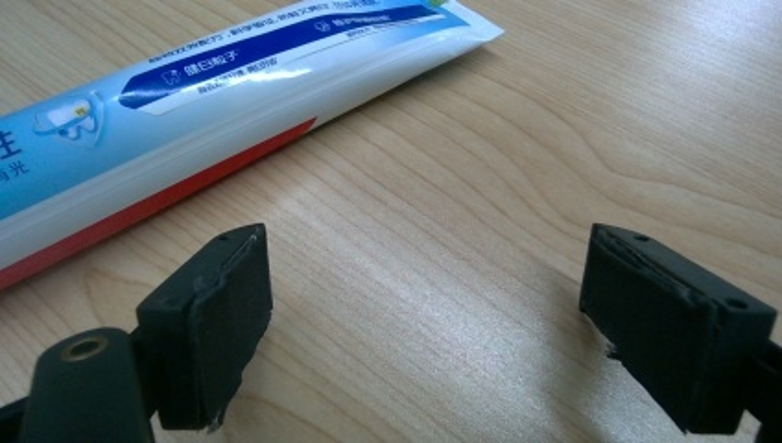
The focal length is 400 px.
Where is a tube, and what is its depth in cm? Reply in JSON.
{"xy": [213, 102], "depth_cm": 10.9}
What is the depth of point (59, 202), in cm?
9.9
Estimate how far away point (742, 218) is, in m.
0.116
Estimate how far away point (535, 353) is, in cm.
10.1
